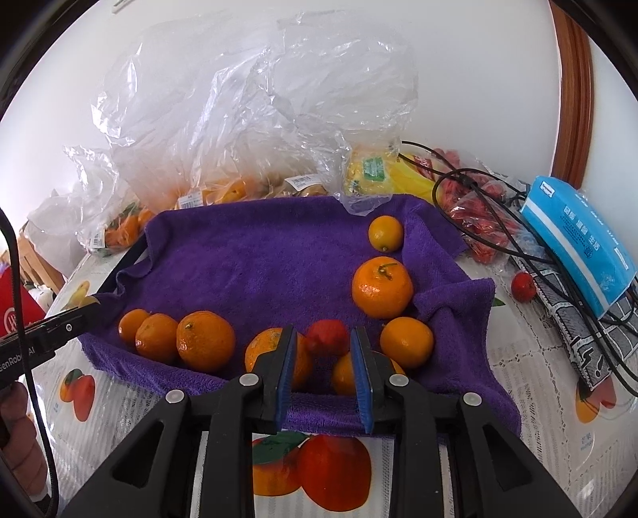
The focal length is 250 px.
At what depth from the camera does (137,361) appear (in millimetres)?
126

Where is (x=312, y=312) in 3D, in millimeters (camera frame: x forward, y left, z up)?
(187, 8, -31)

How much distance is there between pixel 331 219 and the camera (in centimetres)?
26.0

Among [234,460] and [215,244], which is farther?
[215,244]

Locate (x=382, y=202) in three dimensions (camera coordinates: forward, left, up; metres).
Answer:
(0.228, -0.058, 0.067)

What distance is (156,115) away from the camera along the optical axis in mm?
159

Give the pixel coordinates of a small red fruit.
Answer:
(327, 337)

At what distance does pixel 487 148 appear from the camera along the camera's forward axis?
0.311 metres

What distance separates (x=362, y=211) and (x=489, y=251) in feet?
0.430

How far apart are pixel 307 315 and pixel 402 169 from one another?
0.666 ft

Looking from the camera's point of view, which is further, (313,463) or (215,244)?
(215,244)

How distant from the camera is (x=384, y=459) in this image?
107 millimetres

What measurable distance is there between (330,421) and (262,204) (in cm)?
22.9

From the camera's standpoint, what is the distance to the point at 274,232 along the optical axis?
0.272 meters

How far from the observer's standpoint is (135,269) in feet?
0.765

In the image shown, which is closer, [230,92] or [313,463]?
[313,463]

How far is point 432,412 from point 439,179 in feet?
0.810

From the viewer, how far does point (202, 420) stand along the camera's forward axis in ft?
0.200
